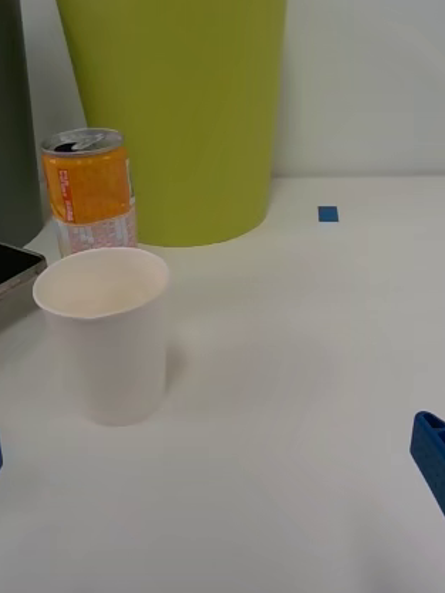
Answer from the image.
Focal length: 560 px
Out of the white paper cup at x=110, y=332 and pixel x=80, y=253, closest to the camera is the white paper cup at x=110, y=332.
Out of the orange-and-white can at x=90, y=194 and the light green bin at x=182, y=94, closest to the camera is the orange-and-white can.
Out of pixel x=346, y=189 and pixel x=110, y=278, closest to the camera is pixel x=110, y=278.
Out of pixel x=387, y=589 and pixel x=279, y=137, closest to the camera is pixel x=387, y=589.
Out of pixel x=50, y=548 and pixel x=297, y=191, closest to the camera is pixel x=50, y=548.
Between the light green bin at x=182, y=94 and pixel x=80, y=253, the distance is 171 millimetres.
